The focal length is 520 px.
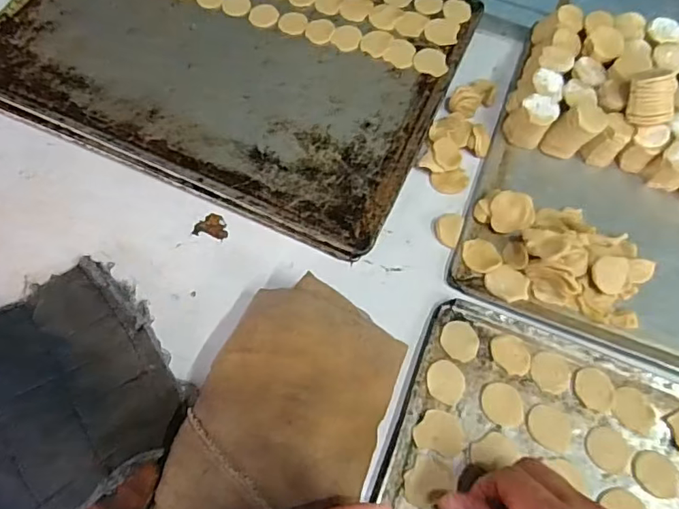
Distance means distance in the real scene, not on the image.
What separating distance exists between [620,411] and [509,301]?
107 mm

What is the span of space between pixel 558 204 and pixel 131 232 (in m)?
0.38

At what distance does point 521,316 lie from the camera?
0.43 meters

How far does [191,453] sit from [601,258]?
13.68 inches

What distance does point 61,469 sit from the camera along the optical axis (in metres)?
0.31

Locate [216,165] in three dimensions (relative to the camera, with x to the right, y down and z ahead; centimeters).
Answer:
(-11.3, -8.1, 46.2)

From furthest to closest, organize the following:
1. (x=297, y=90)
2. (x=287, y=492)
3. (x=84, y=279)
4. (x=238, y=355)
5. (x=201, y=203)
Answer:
1. (x=297, y=90)
2. (x=201, y=203)
3. (x=84, y=279)
4. (x=238, y=355)
5. (x=287, y=492)

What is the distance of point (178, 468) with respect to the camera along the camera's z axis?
12.91 inches

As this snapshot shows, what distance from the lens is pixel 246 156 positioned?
1.552 ft

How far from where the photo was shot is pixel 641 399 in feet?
1.36

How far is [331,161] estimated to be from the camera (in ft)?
1.58

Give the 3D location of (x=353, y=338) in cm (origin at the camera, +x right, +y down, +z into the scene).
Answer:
(0.8, 6.0, 37.5)

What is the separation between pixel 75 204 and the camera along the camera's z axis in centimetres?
43.2

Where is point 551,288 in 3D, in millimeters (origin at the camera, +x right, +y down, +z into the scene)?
(166, 28, 446)

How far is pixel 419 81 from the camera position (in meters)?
0.53

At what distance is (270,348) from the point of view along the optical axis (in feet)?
1.19

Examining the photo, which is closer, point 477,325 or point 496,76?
point 477,325

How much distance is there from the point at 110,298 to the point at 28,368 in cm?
7.8

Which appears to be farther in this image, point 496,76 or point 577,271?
point 496,76

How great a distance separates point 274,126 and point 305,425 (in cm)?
28.0

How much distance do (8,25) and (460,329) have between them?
542mm

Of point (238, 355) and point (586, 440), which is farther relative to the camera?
point (586, 440)

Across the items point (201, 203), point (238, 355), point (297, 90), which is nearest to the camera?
point (238, 355)
